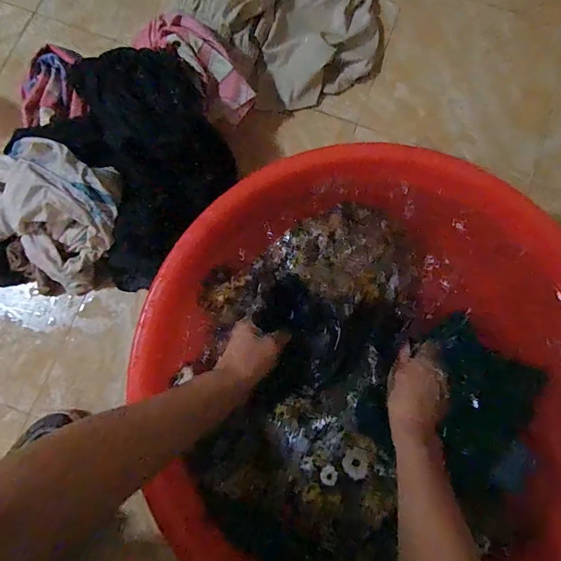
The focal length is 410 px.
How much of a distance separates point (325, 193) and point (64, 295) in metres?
0.43

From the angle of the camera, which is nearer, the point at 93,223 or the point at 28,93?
the point at 93,223

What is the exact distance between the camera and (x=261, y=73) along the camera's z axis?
0.67 metres

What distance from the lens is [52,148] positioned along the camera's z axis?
1.808 feet

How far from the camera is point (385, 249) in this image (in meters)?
0.51

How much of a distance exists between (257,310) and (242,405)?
0.11 m

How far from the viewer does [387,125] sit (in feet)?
2.14

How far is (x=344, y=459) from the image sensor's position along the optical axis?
0.44m

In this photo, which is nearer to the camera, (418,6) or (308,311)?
(308,311)

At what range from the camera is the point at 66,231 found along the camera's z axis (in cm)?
57.5

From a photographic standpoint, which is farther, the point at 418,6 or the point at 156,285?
the point at 418,6

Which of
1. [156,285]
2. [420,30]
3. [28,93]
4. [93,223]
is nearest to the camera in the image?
[156,285]

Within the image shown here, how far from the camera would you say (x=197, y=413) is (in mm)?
469

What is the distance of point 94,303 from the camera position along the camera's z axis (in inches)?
25.64

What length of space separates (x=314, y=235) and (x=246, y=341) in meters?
0.15

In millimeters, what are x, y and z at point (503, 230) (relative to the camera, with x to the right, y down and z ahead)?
(275, -61, 479)

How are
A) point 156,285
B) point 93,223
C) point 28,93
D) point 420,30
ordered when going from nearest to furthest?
point 156,285 < point 93,223 < point 28,93 < point 420,30

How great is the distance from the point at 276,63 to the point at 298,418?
55.8 centimetres

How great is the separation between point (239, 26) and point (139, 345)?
19.89 inches

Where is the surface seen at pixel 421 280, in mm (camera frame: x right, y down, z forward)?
(176, 0, 497)

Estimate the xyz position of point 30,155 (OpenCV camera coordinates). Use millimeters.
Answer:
(-321, -164, 542)

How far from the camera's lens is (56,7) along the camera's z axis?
2.339 feet

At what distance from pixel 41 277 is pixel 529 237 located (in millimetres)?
682
